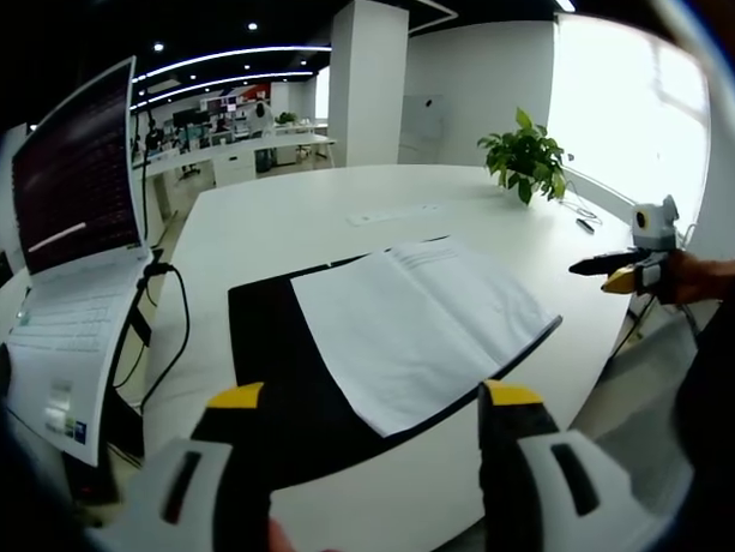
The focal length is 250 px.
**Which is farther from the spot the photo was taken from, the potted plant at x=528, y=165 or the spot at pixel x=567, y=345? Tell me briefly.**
It would be the potted plant at x=528, y=165.

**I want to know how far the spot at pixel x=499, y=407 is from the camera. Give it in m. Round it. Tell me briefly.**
Looks like 0.08 m.

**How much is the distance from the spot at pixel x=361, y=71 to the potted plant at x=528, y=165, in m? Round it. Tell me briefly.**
Somewhere around 2.40 m.

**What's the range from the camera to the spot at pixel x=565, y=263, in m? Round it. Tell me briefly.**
Depth: 0.51 m.

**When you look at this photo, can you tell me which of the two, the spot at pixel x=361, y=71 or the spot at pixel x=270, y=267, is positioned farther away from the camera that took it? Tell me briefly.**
Farther: the spot at pixel x=361, y=71

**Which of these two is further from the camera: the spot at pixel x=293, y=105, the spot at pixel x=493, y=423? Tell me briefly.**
The spot at pixel x=293, y=105.

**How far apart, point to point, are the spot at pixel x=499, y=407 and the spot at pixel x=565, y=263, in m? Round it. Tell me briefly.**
approx 0.64 m

